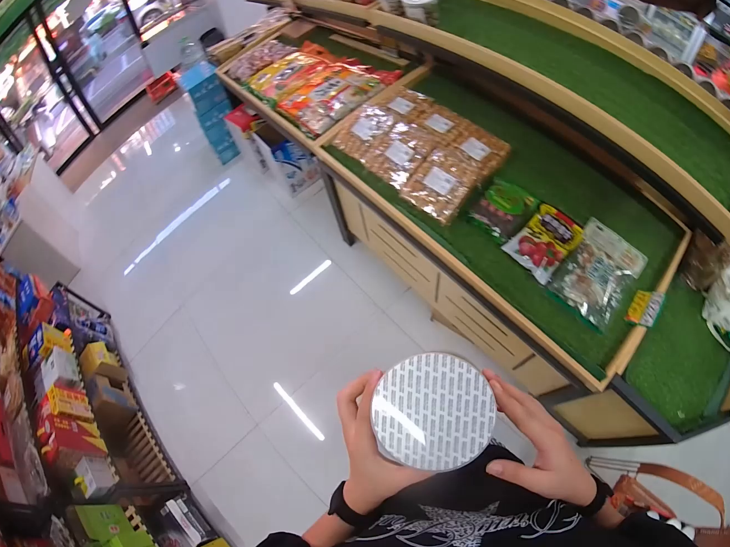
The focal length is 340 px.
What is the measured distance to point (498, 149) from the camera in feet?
3.15

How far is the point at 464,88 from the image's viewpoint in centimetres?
110.1

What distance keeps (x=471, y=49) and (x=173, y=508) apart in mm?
1921

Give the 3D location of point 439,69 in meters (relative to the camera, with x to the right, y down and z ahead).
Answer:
(0.266, -0.822, 1.165)

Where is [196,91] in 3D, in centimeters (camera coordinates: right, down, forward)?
(-110.1, -109.4, 170.3)

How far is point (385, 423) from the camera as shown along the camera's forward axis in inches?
9.75

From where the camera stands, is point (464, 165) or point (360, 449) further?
point (464, 165)

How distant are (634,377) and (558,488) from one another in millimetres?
786

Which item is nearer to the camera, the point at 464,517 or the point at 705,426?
the point at 464,517

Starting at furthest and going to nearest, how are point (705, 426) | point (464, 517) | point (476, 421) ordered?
1. point (705, 426)
2. point (464, 517)
3. point (476, 421)

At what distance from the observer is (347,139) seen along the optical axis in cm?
109.7

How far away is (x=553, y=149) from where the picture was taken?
926 mm

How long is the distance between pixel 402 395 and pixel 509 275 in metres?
0.74

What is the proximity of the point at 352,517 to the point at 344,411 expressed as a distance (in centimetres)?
12.8

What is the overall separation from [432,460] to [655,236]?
103.3 centimetres

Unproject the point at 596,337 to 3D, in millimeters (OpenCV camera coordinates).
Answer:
(616, 178, 751)

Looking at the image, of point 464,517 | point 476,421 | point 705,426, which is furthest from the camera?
point 705,426

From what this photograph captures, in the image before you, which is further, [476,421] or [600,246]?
[600,246]

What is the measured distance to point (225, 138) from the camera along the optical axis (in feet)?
6.54

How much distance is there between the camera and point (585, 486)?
8.95 inches

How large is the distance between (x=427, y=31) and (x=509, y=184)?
20.65 inches

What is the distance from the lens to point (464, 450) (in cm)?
22.7

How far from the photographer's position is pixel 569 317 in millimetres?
787
